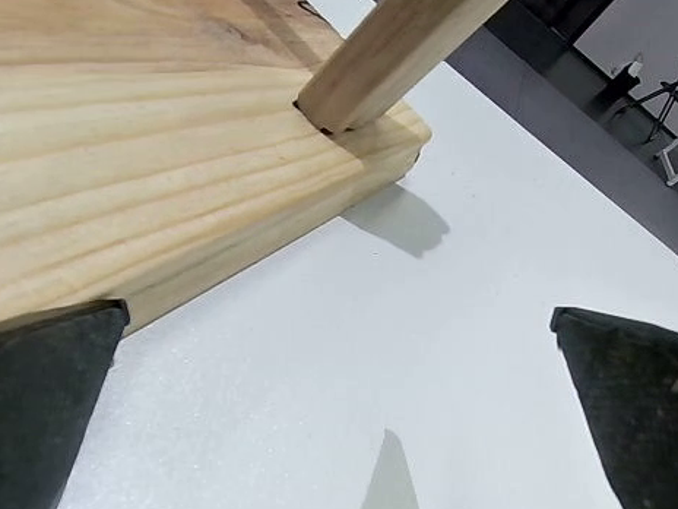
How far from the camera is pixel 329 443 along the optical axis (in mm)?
133

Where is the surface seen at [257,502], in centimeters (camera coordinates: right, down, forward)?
(-2.1, 6.6, 11.3)

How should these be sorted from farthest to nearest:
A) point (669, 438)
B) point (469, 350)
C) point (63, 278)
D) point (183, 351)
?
point (469, 350), point (183, 351), point (63, 278), point (669, 438)

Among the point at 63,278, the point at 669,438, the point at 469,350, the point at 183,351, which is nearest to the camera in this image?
the point at 669,438

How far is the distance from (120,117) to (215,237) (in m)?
0.05

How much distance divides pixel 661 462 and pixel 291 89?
0.18m

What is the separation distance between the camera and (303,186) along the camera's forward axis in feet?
0.52

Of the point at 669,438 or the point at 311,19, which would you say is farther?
the point at 311,19

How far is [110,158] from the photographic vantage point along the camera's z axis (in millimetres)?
123

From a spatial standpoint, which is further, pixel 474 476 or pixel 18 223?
pixel 474 476

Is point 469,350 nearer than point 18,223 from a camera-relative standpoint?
No

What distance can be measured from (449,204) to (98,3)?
18.5cm

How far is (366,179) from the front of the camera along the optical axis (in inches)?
7.55

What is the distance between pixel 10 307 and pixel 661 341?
0.380 ft

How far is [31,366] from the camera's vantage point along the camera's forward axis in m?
0.07

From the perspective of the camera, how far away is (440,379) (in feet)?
0.56

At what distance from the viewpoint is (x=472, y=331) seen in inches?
7.85

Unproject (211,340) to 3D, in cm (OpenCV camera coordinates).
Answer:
(-4.0, 2.7, 13.6)

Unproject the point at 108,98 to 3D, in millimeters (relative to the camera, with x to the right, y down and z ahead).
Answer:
(-69, -46, 138)

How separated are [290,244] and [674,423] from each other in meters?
0.14

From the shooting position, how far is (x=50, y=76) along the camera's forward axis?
134mm

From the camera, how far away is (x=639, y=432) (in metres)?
0.07

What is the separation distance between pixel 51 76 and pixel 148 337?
8.1 centimetres
